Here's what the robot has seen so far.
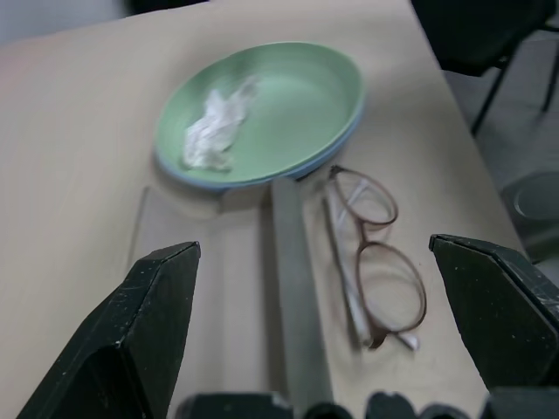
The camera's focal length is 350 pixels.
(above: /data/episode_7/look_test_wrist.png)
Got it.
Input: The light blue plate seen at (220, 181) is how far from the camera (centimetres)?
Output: 26.1 centimetres
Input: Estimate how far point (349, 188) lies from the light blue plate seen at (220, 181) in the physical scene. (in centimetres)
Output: 9.6 centimetres
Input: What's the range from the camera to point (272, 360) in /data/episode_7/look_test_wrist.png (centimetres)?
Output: 19.3 centimetres
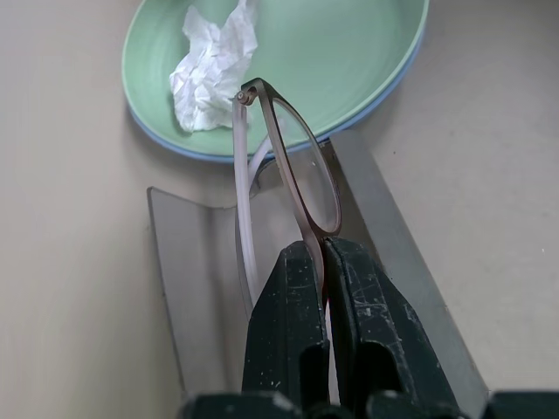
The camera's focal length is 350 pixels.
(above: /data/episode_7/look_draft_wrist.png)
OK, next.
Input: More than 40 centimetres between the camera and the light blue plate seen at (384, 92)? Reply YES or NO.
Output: NO
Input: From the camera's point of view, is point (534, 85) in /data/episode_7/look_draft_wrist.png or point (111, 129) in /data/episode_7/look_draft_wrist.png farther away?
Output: point (111, 129) in /data/episode_7/look_draft_wrist.png
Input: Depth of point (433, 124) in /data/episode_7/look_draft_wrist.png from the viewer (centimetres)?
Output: 18.7 centimetres
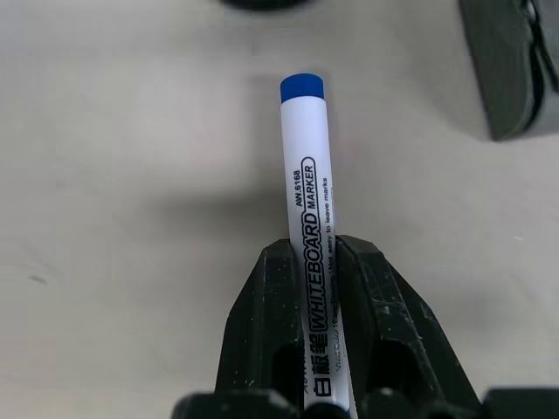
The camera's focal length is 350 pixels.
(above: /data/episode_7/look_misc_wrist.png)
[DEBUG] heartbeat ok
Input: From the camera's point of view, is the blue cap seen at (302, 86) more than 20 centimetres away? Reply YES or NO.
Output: NO
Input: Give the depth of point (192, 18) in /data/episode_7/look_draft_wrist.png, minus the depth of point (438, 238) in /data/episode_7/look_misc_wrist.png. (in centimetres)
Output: 13.6 centimetres
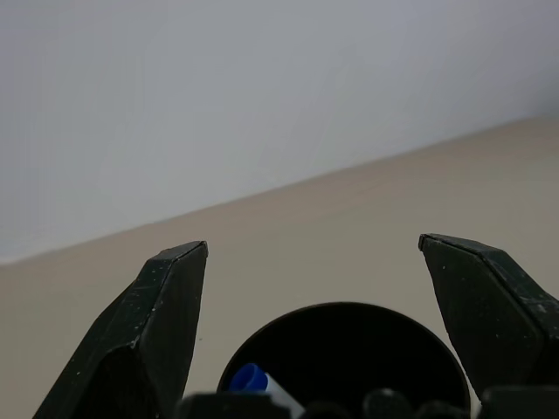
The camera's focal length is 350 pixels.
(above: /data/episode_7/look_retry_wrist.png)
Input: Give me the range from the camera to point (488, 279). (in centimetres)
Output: 7.3 centimetres
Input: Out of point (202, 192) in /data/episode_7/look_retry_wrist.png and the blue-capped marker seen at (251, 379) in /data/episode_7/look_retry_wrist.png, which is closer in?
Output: the blue-capped marker seen at (251, 379) in /data/episode_7/look_retry_wrist.png
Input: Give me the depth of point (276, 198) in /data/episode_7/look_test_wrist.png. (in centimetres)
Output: 23.2 centimetres
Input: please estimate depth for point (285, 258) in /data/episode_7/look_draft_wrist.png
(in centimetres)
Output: 8.3 centimetres
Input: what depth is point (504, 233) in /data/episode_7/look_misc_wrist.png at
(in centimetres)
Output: 11.0 centimetres
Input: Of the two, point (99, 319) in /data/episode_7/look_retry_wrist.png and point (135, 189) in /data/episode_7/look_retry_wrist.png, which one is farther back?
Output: point (135, 189) in /data/episode_7/look_retry_wrist.png
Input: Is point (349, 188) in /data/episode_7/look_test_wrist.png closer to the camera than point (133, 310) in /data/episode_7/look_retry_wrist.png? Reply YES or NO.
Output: NO
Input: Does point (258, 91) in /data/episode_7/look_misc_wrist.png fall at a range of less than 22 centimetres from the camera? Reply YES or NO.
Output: YES
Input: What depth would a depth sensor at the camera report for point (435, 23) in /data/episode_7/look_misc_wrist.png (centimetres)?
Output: 11.3 centimetres
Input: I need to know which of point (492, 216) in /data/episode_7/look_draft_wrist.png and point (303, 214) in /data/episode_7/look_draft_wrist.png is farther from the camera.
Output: point (492, 216) in /data/episode_7/look_draft_wrist.png
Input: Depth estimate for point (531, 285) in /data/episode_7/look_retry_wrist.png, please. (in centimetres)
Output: 6.9 centimetres
